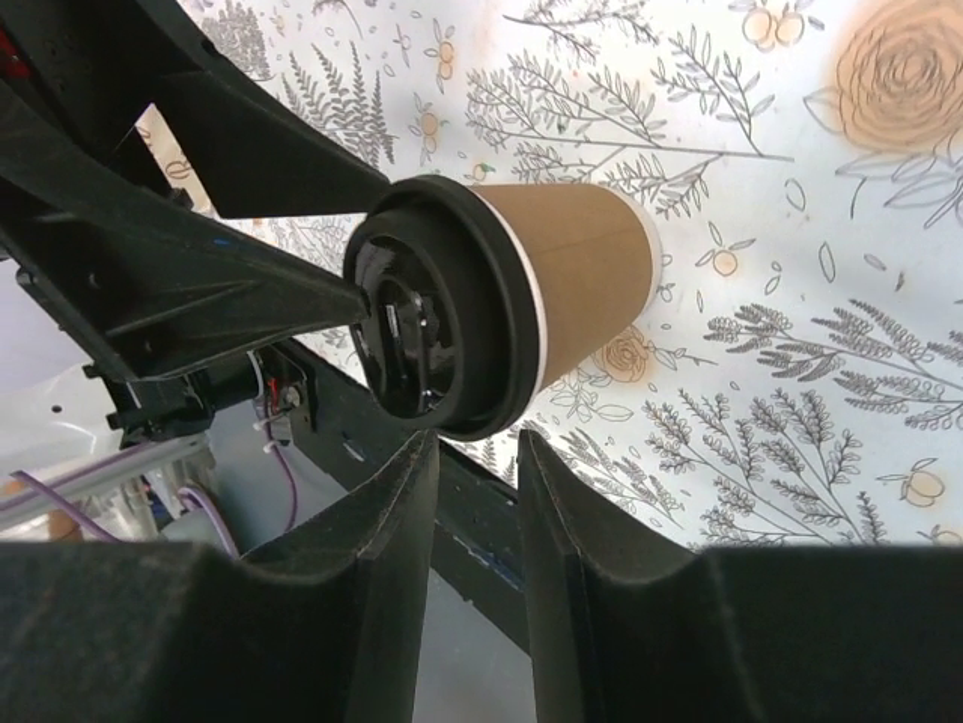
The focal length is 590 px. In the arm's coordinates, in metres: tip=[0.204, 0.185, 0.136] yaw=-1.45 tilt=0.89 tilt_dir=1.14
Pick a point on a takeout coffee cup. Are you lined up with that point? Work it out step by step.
Takeout coffee cup: pixel (497, 285)
Where the gripper would land if lowered straight down: (719, 318)
Error right in the picture ≈ -0.021 m
Error up in the picture ≈ 0.030 m
Picture right, in the arm's axes = (cos(yaw), sin(yaw)) = (cos(-1.45), sin(-1.45)) = (0.121, -0.993)
Picture up, in the arm's axes = (-sin(yaw), cos(yaw)) = (0.993, 0.121)
Move = error right × picture right + error up × picture up = -0.021 × (0.121, -0.993) + 0.030 × (0.993, 0.121) = (0.027, 0.024) m
Target = tip + move = (0.204, 0.185) + (0.027, 0.024) = (0.231, 0.209) m
Distance to move = √(0.027² + 0.024²) = 0.036 m
Lined up (within 0.02 m)? 0.036 ≥ 0.02, so no
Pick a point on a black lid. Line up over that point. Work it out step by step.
Black lid: pixel (449, 362)
Where the gripper would land if lowered straight down: (719, 318)
Error right in the picture ≈ -0.027 m
Error up in the picture ≈ 0.008 m, after correcting for the viewing angle (in raw pixels, the point is below the landing spot)
Picture right, in the arm's axes = (cos(yaw), sin(yaw)) = (cos(-1.45), sin(-1.45)) = (0.121, -0.993)
Picture up, in the arm's axes = (-sin(yaw), cos(yaw)) = (0.993, 0.121)
Move = error right × picture right + error up × picture up = -0.027 × (0.121, -0.993) + 0.008 × (0.993, 0.121) = (0.005, 0.028) m
Target = tip + move = (0.204, 0.185) + (0.005, 0.028) = (0.209, 0.213) m
Distance to move = √(0.005² + 0.028²) = 0.028 m
Lined up to begin with (within 0.02 m)? 0.028 ≥ 0.02, so no
